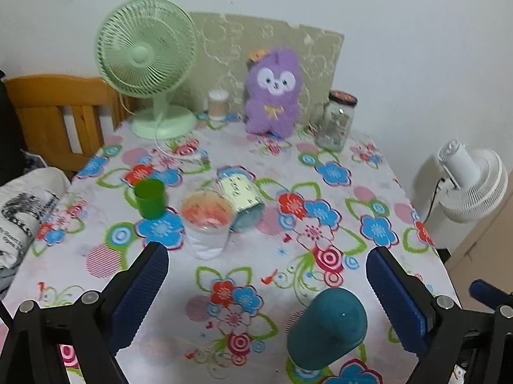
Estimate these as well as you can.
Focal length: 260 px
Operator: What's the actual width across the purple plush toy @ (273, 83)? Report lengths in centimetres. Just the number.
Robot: 12.4
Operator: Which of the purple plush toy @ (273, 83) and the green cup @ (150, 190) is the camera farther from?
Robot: purple plush toy
